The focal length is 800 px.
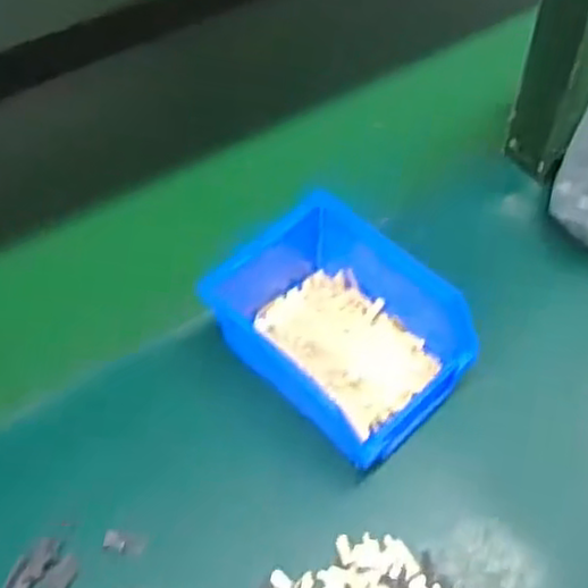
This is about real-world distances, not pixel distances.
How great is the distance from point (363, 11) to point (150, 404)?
0.561 metres

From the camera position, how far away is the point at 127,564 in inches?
17.67

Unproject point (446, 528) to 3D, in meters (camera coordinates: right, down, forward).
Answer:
(0.091, 0.139, 0.466)

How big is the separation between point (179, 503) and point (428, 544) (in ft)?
0.482

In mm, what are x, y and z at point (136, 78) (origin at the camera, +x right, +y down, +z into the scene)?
(-152, -209, 806)

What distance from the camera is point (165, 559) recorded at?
45.2 centimetres

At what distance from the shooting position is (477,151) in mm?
630

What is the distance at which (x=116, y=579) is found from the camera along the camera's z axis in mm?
446

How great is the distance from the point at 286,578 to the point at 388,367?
0.479 feet

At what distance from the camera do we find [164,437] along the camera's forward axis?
485 millimetres

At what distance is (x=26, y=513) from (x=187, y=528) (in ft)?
0.303

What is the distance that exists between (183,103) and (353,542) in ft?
1.749

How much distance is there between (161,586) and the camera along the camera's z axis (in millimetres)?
445

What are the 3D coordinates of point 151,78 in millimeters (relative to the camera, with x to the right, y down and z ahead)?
(-139, -211, 813)

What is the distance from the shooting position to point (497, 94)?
65.0cm

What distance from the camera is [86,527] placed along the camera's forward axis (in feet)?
1.512

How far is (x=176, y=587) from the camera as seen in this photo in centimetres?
44.5

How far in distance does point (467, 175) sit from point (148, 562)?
1.200 ft
